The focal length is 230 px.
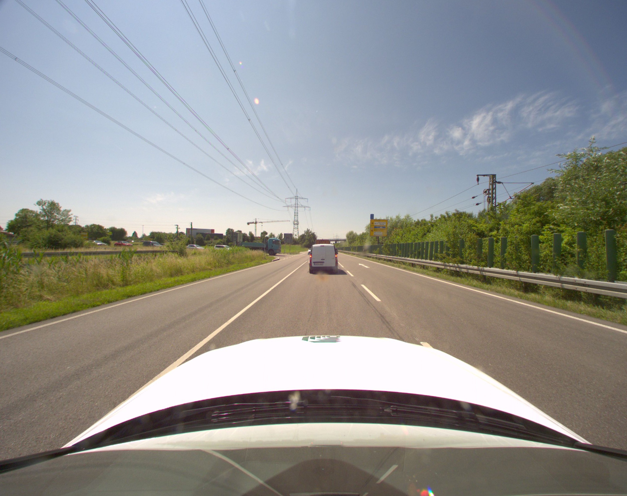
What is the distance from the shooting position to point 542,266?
6.72 meters

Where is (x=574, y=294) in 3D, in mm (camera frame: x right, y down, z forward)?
(6862, 1252, 6272)

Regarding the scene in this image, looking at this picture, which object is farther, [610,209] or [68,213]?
[68,213]

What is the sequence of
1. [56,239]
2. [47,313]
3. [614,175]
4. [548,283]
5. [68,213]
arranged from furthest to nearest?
[68,213] > [56,239] > [614,175] > [548,283] > [47,313]

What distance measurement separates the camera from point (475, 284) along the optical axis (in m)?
9.35

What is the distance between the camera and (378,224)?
114ft

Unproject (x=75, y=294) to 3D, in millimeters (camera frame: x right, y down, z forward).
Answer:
(-8153, 1592, 7898)

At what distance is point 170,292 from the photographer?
8359mm

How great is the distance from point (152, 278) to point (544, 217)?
19.1 m

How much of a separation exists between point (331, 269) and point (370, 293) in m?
6.14

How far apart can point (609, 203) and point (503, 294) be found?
558 cm

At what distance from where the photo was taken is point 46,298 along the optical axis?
706 centimetres

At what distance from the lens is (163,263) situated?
13.0 m

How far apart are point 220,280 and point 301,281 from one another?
13.1ft

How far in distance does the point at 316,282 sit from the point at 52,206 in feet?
256

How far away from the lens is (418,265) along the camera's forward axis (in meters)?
17.3

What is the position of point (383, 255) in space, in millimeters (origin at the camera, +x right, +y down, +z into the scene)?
(7257, 928, 25845)

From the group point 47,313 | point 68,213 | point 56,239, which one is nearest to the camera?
point 47,313

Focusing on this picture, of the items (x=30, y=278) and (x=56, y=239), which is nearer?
(x=30, y=278)

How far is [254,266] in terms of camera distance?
2064cm

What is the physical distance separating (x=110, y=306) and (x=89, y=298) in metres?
1.18

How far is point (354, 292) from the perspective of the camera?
7951mm

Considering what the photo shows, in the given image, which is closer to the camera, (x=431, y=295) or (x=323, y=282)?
(x=431, y=295)
